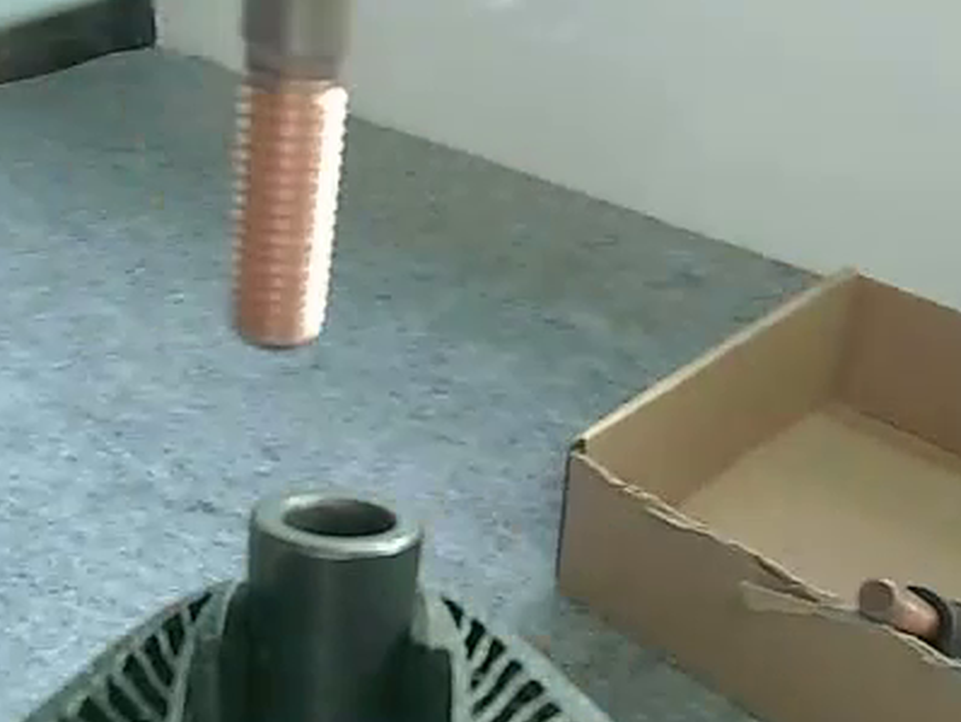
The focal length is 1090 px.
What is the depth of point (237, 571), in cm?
31.6
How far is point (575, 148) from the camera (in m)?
0.558
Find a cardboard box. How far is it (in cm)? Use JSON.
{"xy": [875, 433], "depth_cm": 37.5}
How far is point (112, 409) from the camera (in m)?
0.387
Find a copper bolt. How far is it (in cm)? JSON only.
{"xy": [290, 114], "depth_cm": 9.6}
